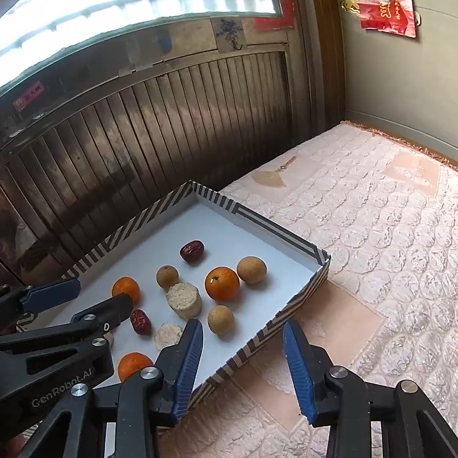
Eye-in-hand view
Question: For the slowest grab of the red date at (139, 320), should the gripper parked at the left or right edge of the picture be used?
Answer: right

Question: Which way does the small orange at (222, 281) slide in the picture if it's pulled toward the red date, left or right?
Answer: left

